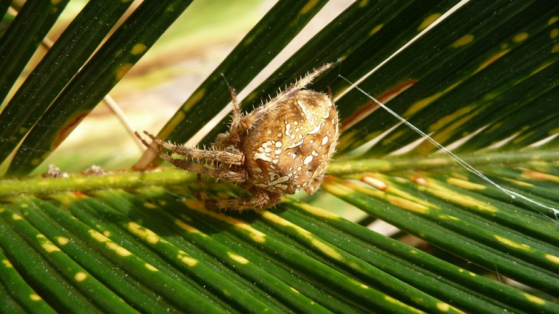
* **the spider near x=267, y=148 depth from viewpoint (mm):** 65
